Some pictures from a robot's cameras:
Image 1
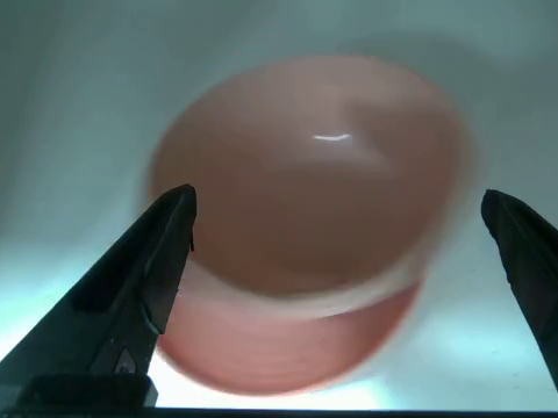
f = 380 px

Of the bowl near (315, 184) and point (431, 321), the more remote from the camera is the bowl near (315, 184).
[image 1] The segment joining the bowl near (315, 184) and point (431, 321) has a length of 112 mm.
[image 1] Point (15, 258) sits 296 mm from the camera.
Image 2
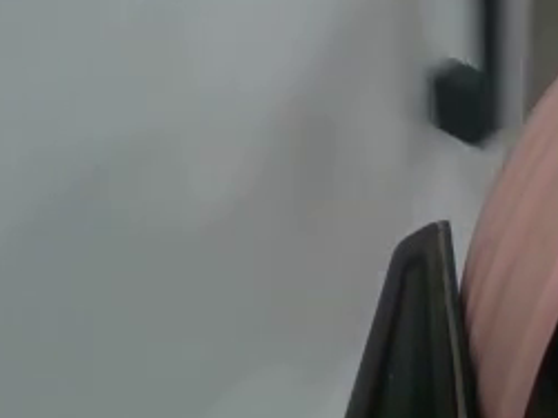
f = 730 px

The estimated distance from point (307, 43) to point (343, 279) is 87 mm.
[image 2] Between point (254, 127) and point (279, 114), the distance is 7 mm.
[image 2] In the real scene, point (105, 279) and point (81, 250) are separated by 11 mm, point to point.
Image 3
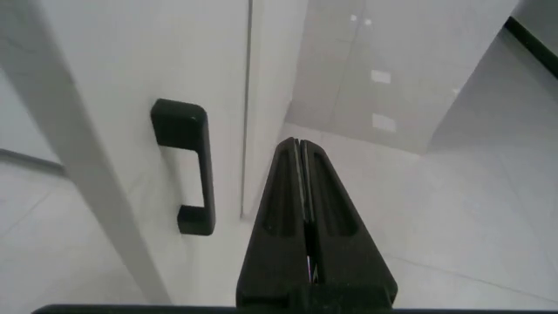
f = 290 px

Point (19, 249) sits 771 mm from the camera.
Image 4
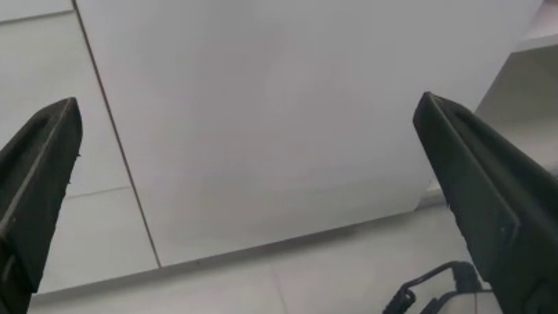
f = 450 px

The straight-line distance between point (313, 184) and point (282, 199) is 42 mm.
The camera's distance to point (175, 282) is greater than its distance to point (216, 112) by 338 mm.
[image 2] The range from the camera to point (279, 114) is 180 mm.
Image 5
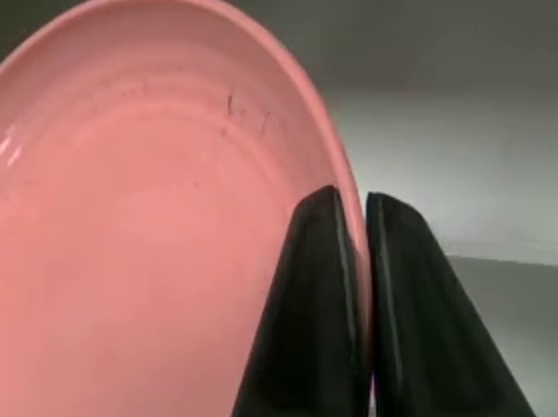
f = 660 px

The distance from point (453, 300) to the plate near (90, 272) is 110 mm.
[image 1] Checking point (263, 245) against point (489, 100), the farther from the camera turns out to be point (489, 100).
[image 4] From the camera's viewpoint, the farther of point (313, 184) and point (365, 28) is point (313, 184).
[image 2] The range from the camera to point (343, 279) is 235 mm.
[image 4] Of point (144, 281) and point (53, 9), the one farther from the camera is point (144, 281).
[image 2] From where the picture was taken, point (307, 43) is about 175 mm away.
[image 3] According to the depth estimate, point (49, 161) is 815 mm from the camera.
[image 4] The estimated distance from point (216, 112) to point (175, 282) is 433 mm.
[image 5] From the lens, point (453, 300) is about 95 mm away.
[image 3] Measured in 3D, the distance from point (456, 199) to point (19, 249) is 1449 mm.
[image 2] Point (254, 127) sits 178 mm from the camera.
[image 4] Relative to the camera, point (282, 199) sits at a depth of 575 mm.
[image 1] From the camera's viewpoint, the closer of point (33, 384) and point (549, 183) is point (33, 384).
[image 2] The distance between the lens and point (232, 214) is 189 mm.
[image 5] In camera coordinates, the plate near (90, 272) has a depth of 175 mm.
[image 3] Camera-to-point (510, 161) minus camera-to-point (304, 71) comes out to 227 mm.
